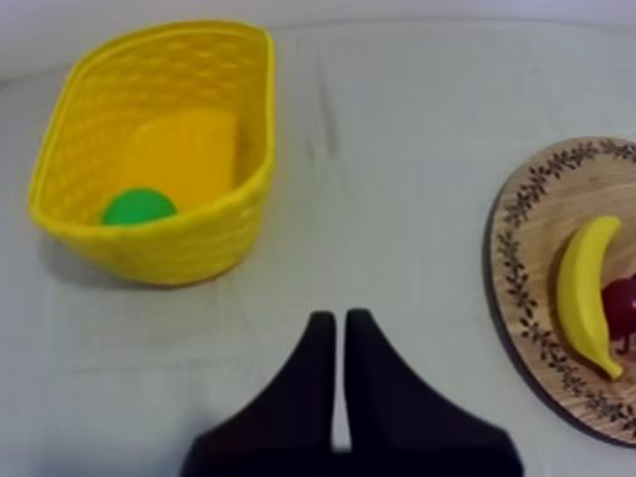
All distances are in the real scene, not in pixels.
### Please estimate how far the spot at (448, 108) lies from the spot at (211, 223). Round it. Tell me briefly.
Somewhere around 31 centimeters.

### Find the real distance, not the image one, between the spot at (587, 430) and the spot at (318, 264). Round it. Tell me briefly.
27 centimeters

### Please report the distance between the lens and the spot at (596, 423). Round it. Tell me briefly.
Looks like 32 centimeters.

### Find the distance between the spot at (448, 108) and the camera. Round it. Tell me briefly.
I'd estimate 51 centimeters.

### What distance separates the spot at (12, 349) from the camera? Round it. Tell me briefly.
About 38 centimeters.

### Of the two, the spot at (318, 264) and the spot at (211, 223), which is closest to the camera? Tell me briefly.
The spot at (211, 223), I think.

